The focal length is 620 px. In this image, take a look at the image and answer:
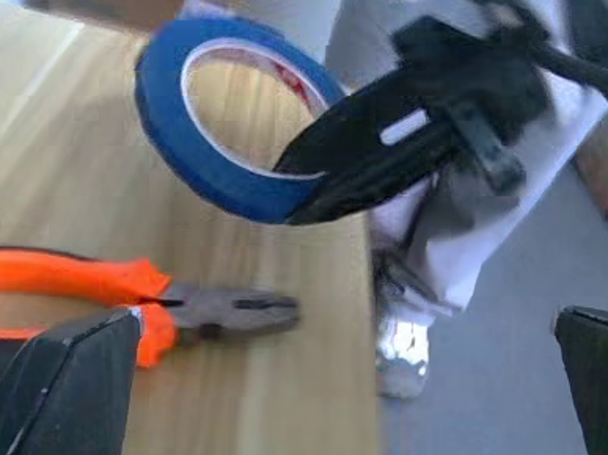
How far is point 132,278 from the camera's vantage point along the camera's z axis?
23.5cm

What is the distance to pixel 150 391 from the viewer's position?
219 mm

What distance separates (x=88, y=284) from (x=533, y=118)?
186mm

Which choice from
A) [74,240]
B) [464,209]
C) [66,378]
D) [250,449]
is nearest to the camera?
[66,378]

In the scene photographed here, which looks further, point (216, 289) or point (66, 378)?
point (216, 289)

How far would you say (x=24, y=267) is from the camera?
22.9 centimetres

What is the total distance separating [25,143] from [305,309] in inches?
6.53

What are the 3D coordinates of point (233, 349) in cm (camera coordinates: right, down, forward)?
(-2.8, 4.9, 24.4)

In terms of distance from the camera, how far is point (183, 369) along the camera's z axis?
230 millimetres

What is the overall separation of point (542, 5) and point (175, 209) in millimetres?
181

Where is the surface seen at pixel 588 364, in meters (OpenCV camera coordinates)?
(0.043, 0.021, 0.093)

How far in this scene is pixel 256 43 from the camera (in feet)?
1.065

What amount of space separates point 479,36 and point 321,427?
16.4 cm

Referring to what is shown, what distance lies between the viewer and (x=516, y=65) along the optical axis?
0.237m

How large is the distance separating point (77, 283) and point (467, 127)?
0.161 metres

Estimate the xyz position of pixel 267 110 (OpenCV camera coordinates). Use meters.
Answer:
(-0.023, -0.072, 0.390)

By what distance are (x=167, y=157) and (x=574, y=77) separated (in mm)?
159

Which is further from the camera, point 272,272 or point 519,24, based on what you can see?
point 272,272

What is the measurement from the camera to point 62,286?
23.5cm

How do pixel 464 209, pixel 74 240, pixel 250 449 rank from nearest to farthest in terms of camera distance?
pixel 250 449 < pixel 74 240 < pixel 464 209

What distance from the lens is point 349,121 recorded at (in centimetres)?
27.5

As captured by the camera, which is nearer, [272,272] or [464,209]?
[272,272]

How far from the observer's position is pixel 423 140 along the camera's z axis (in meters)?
0.252
